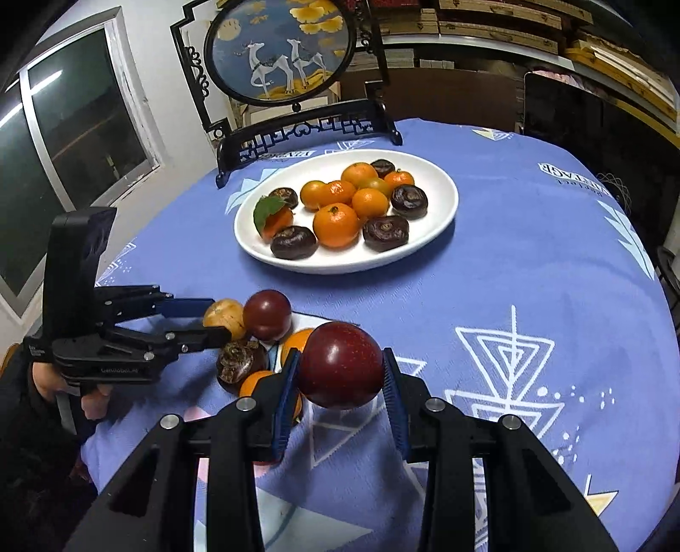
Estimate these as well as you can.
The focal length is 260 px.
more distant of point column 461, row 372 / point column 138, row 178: point column 138, row 178
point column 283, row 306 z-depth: 7.5 inches
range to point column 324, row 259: 9.9 inches
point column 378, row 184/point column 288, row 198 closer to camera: point column 378, row 184
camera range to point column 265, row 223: 10.3 inches
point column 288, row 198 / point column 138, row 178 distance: 51.3 inches
